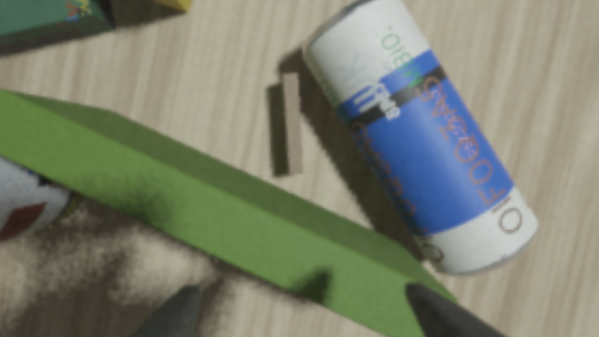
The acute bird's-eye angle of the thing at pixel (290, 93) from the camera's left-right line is 86 degrees.
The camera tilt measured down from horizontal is 87 degrees.
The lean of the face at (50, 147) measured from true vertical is 90 degrees.
